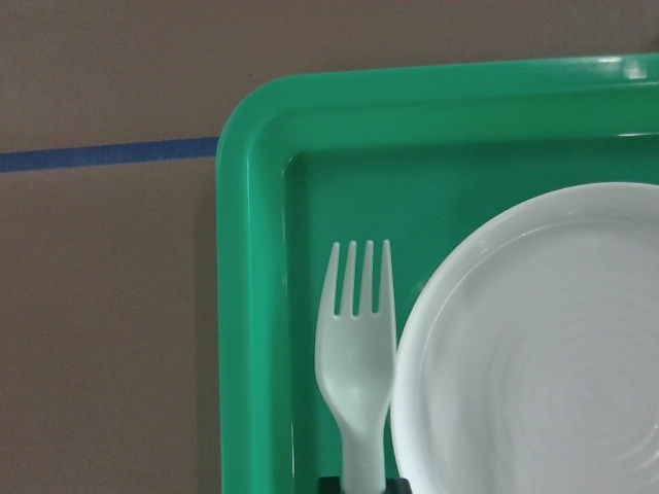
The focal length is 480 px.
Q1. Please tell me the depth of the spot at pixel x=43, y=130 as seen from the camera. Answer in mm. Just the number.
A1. 212

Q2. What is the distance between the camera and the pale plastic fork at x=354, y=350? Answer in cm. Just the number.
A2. 14.9

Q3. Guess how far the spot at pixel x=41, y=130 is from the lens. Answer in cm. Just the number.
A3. 21.2

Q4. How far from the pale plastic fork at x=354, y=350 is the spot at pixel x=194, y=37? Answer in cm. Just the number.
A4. 15.7

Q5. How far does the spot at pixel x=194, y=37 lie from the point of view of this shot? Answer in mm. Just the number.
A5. 213

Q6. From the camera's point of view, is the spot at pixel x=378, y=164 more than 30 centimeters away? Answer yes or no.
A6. No.

